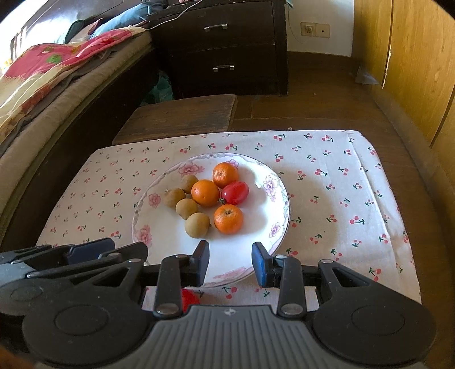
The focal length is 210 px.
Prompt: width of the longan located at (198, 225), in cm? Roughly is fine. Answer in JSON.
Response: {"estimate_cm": 3}

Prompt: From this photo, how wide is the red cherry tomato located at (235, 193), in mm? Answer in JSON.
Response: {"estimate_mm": 34}

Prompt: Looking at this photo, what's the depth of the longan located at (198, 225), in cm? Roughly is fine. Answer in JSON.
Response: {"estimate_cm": 23}

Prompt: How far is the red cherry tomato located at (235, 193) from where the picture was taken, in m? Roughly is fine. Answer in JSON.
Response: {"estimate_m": 0.25}

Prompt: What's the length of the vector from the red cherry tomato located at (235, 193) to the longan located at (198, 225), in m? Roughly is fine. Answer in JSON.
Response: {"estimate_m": 0.06}

